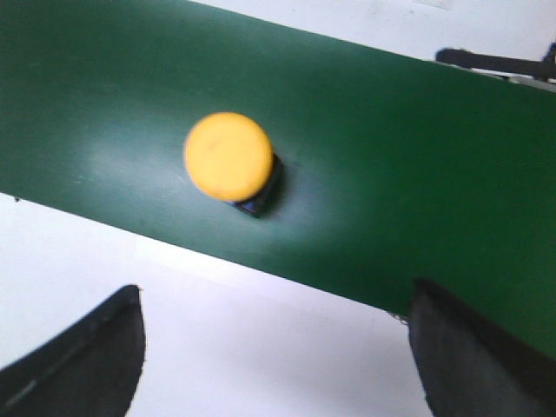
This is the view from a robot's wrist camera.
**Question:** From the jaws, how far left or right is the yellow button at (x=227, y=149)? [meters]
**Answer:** Left 0.022 meters.

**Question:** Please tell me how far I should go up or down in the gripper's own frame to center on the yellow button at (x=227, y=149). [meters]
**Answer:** Up 0.030 meters.

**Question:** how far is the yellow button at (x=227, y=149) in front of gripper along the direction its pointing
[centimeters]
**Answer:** ~6.5 centimeters.

